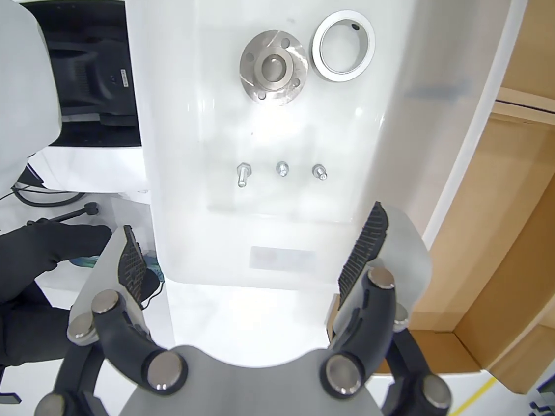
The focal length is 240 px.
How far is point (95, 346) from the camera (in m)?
0.08
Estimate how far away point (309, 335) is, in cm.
36.2
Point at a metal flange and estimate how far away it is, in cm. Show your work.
Location: (273, 67)
Edge pixels: (239, 67), (307, 67)
Span in the image = 307 - 239 = 68 px
Physical span ≈ 5.5 cm
Distance from the camera = focal length · physical span / span in the image = 240 · 5.5 / 68 = 19.4 cm
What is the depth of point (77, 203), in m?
1.01
